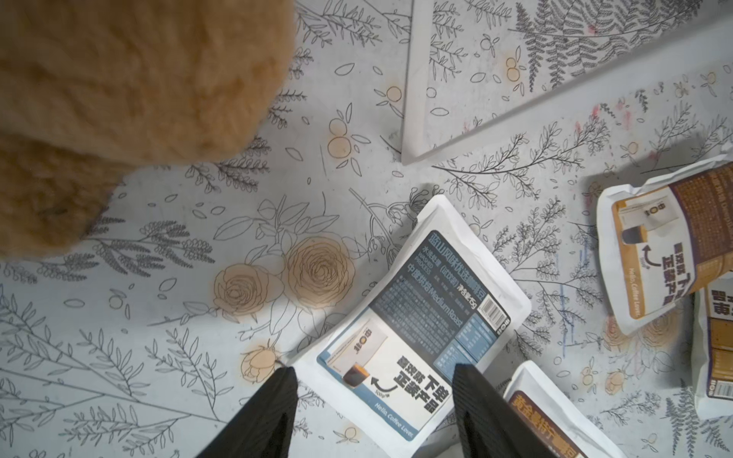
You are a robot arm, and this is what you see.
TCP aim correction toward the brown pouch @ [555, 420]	0.107 meters right, 0.072 meters down.
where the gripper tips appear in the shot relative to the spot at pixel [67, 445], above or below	Above.
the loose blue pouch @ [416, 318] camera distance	0.148 meters.
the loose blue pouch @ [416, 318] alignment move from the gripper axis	0.026 meters right, 0.021 meters down.
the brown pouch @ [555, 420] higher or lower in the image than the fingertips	Lower.
